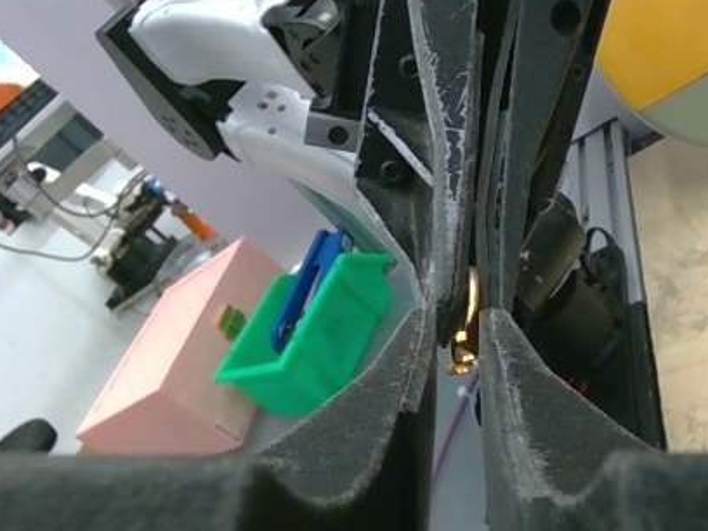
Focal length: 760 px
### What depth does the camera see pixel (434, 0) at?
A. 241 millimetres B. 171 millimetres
B

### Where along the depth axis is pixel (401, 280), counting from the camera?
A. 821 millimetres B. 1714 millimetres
A

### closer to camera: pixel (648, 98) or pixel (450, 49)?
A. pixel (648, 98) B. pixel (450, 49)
B

